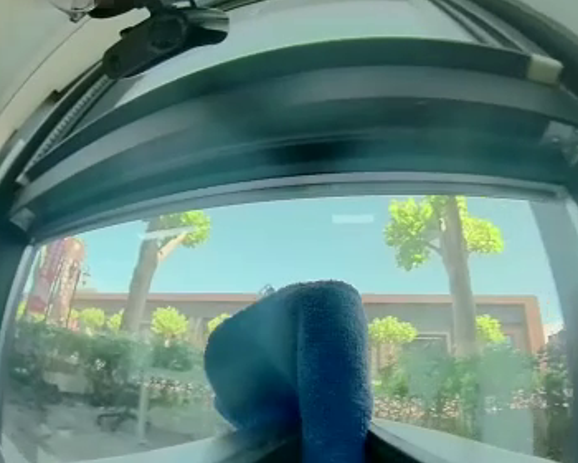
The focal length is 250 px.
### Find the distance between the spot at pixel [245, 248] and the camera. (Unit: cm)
around 26.9 centimetres

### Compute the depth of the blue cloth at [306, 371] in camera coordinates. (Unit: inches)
around 3.3 inches

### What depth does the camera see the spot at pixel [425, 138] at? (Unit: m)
around 0.200 metres

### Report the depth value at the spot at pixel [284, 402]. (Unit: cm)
around 9.0 centimetres

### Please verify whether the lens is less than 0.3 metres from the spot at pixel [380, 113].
yep

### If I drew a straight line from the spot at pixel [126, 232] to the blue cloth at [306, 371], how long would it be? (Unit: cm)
around 35.5 centimetres

